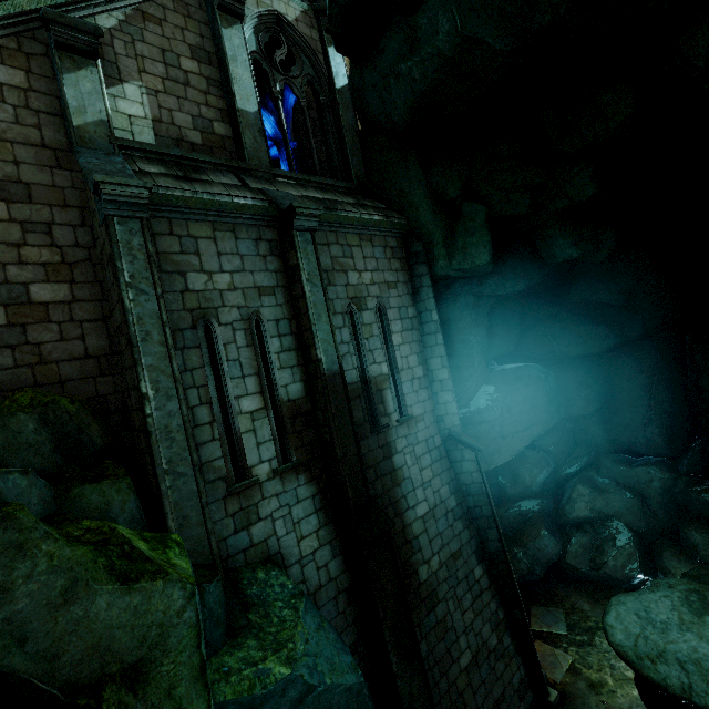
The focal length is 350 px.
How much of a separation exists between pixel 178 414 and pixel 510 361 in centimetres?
1545

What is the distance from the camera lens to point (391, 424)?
884cm

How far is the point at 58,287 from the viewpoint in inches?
232

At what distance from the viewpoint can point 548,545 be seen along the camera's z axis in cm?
1420

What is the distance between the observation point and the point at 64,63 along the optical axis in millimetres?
6004

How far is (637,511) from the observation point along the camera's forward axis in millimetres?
13703

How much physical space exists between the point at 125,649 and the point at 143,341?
3.69 m

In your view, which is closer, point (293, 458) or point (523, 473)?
point (293, 458)

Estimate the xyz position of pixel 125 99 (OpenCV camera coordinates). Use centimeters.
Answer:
(-447, -499, 692)

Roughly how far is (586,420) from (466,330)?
8.41m

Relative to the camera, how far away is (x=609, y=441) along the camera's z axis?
14.6 meters

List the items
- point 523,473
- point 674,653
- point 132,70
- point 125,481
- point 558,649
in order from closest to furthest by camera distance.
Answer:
point 125,481, point 674,653, point 132,70, point 558,649, point 523,473

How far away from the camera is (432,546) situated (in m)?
8.80

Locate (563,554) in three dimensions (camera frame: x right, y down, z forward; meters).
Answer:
(8.35, 8.00, 14.18)

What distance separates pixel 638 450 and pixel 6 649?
17901 mm

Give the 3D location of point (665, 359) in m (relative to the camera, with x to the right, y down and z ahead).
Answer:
(11.35, 0.18, 12.95)

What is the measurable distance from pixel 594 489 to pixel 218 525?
14505mm

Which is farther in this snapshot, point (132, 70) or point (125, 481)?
point (132, 70)

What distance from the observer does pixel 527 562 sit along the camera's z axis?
14172 millimetres

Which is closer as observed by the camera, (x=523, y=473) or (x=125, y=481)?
(x=125, y=481)

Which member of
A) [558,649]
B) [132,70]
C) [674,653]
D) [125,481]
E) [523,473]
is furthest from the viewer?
[523,473]

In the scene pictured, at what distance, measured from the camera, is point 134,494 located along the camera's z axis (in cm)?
492

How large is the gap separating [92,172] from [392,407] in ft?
24.1
